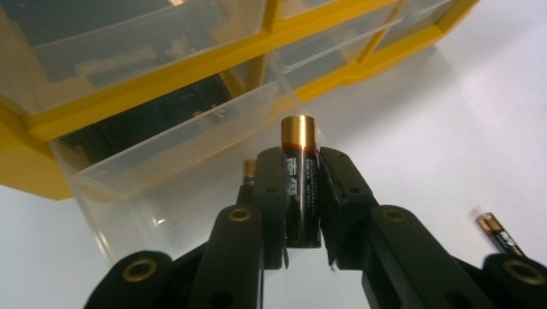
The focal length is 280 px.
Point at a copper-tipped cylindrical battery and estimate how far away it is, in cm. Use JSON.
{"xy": [297, 125], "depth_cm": 9.1}
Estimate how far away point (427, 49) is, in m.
0.33
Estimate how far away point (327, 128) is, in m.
0.27
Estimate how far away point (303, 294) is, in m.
0.22
